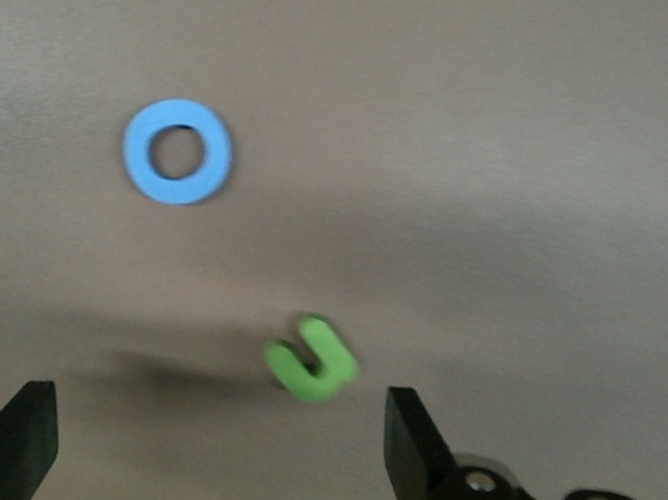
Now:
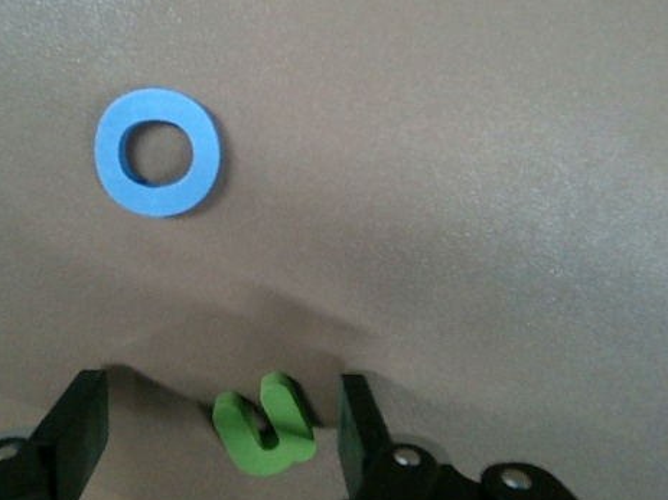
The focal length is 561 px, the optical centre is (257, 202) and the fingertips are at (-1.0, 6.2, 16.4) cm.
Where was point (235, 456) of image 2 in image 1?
[289, 386]
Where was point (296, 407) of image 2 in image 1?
[333, 334]
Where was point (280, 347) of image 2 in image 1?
[312, 292]
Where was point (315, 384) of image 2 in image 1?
[350, 322]
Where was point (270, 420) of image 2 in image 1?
[314, 350]
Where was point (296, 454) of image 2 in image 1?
[344, 375]
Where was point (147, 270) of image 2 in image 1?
[182, 250]
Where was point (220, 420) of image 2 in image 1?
[269, 359]
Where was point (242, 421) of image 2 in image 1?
[289, 356]
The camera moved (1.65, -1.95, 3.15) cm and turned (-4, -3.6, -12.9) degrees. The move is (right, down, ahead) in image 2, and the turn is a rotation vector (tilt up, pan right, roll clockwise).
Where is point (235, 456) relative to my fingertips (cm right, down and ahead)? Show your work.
In image 1: (289, 386)
Lens distortion: small
With the camera's turn undone = (289, 386) rotated by (4, 3.6, 12.9) degrees = (286, 351)
Shift in y = 351 - 456 = -105 px
Pixels from centre = 351 - 202 = 149 px
Depth = (focal length * move down - pixels from centre * move ahead) / shift = (561 * (-1.95) - 149 * 3.15) / (-105) = (-1093.95 - 469.35) / (-105) = -1563.3 / (-105) = 14.9 cm
Right of the camera = (x - centre x) * depth / focal length = (235 - 257) * 14.9 / 561 = -0.6 cm
Down from the camera = (y - centre y) * depth / focal length = (456 - 202) * 14.9 / 561 = 6.7 cm
From the fingertips = (right, down, depth) - fingertips = (-0.6, 6.7, 14.9) - (-1.0, 6.2, 16.4) = (0.4, 0.5, -1.5) cm
Between the fingers? yes
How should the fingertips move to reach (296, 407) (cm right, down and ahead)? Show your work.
In image 1: (333, 334)
Lens distortion: small
With the camera's turn undone = (333, 334) rotated by (4, 3.6, 12.9) degrees = (341, 312)
Shift in y = 312 - 407 = -95 px
Pixels from centre = 312 - 202 = 110 px
Depth = (focal length * move down - pixels from centre * move ahead) / shift = (561 * (-1.95) - 110 * 3.15) / (-95) = (-1093.95 - 346.5) / (-95) = -1440.45 / (-95) = 15.2 cm
Right of the camera = (x - centre x) * depth / focal length = (296 - 257) * 15.2 / 561 = 1.1 cm
Down from the camera = (y - centre y) * depth / focal length = (407 - 202) * 15.2 / 561 = 5.6 cm
From the fingertips = (right, down, depth) - fingertips = (1.1, 5.6, 15.2) - (-1.0, 6.2, 16.4) = (2.1, -0.6, -1.2) cm
Between the fingers? maybe
